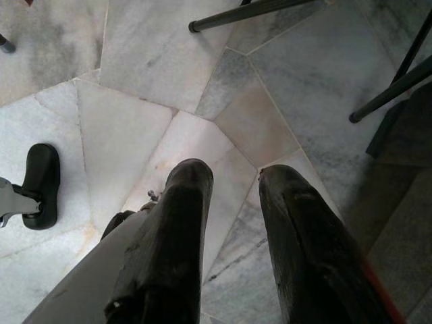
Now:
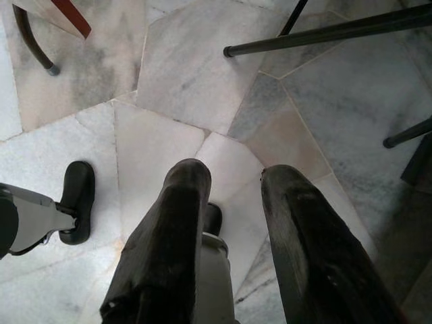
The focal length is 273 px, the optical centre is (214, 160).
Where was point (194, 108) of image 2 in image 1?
[160, 86]
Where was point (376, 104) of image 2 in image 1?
[343, 80]
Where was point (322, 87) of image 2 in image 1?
[290, 63]
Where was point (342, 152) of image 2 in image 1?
[310, 128]
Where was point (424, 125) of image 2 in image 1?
[383, 96]
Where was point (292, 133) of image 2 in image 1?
[261, 110]
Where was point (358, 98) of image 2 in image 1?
[325, 74]
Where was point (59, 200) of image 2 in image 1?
[21, 184]
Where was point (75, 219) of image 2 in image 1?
[39, 202]
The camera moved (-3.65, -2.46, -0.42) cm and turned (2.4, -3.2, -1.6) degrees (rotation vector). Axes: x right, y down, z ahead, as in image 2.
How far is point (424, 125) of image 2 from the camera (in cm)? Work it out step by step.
In image 1: (383, 96)
Lens distortion: small
Without the rotation = (383, 96) rotated by (-2.4, 3.2, 1.6) degrees = (405, 111)
Parallax in x = 405 - 424 = -19 px
Pixels from centre = 405 - 214 = 191 px
Depth = (focal length · move right - pixels from centre · move ahead) / parallax = (273 · (-3.65) - 191 · (-0.42)) / (-19) = (-996.45 - (-80.22)) / (-19) = -916.23 / (-19) = 48.2 cm
